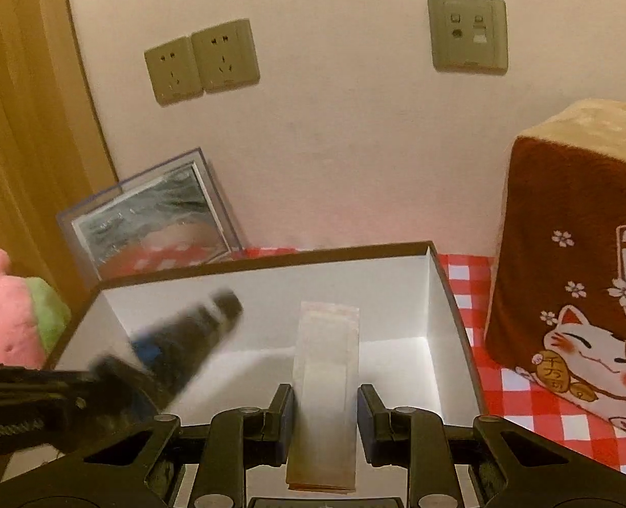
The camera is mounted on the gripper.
(1) How do the surface at [539, 296] and the surface at [154, 81] compare, which is closer to the camera? Format: JSON
Solution: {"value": "surface at [539, 296]"}
(2) Work out how far the surface at [38, 64] is from the camera's viewpoint. Give it in centimeters. Format: JSON
Solution: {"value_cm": 40.9}
(3) What distance is the surface at [158, 32] from the camera at in centimeters? Format: JSON
Solution: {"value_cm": 44.3}
(4) Find the distance between the surface at [126, 271] and the camera. Give it in centimeters. Format: JSON
Solution: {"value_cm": 46.6}
(5) depth of the surface at [544, 148]
Give it in centimeters. Format: JSON
Solution: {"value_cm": 21.5}
(6) From the camera, how far is the surface at [171, 308] in centimeters? Format: JSON
Solution: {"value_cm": 37.4}
